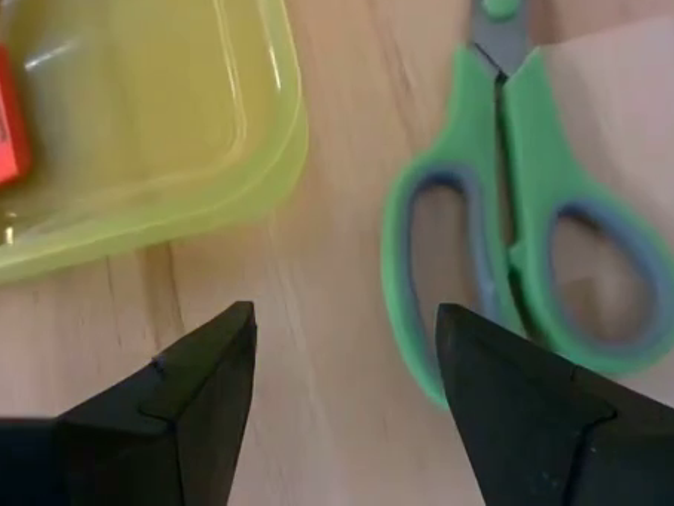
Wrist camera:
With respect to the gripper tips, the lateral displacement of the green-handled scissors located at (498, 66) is 0.044 m right.
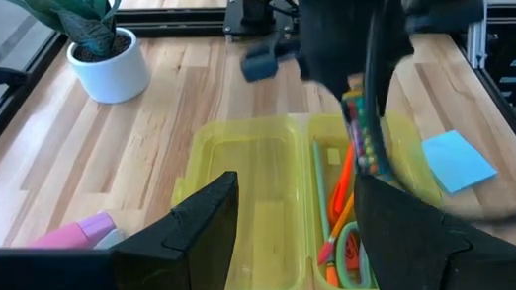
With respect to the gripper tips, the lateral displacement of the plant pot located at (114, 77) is 0.240 m left.
